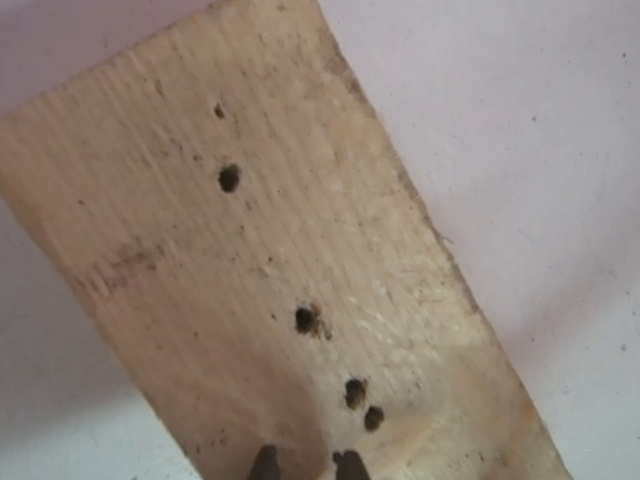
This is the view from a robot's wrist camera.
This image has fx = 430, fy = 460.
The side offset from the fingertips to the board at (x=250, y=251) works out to 1.2 centimeters to the left.
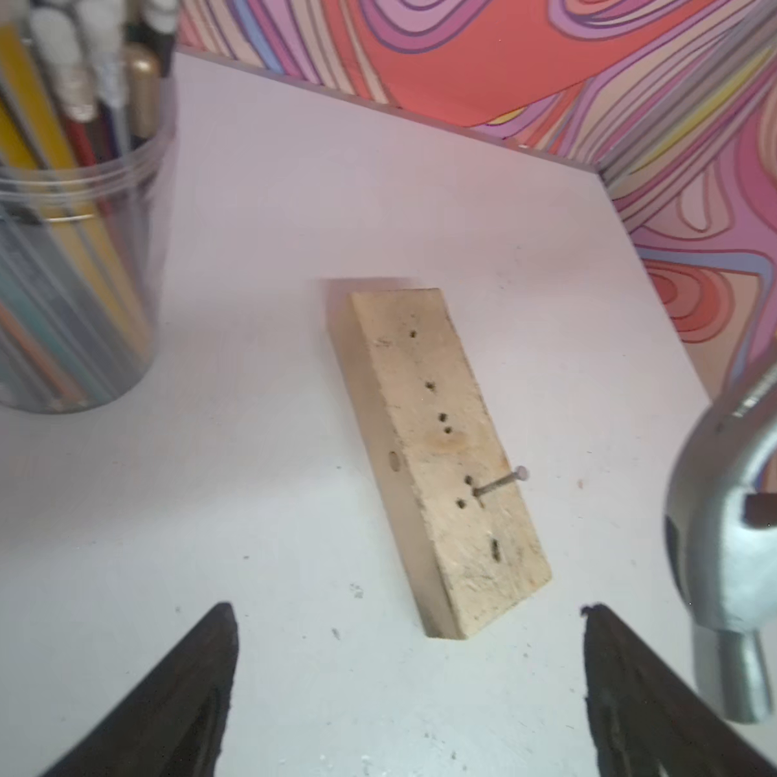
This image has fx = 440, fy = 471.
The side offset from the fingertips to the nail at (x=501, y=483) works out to 6.3 centimeters to the right.
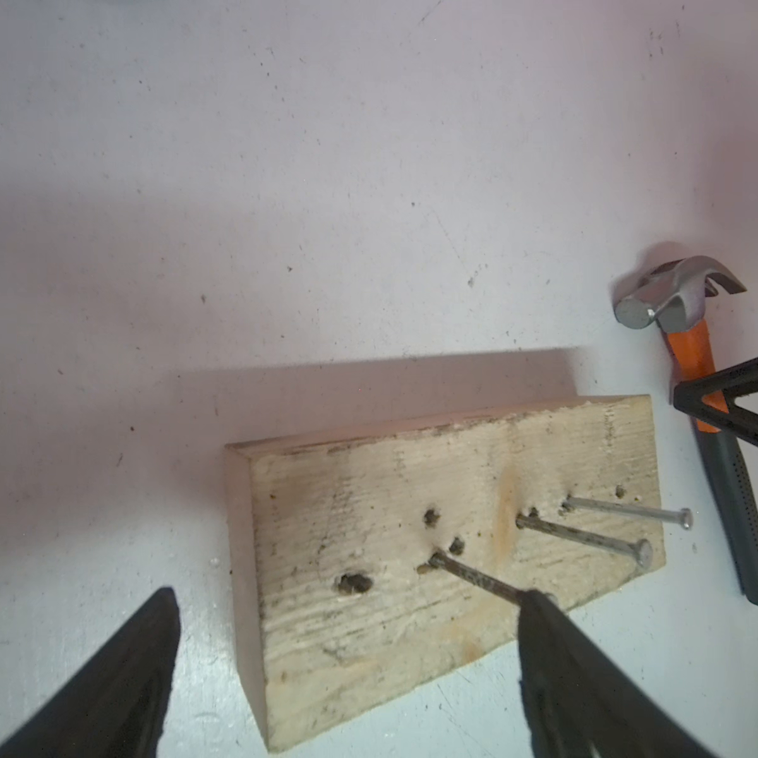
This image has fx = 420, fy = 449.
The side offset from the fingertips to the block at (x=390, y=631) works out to 1.5 centimeters to the right.
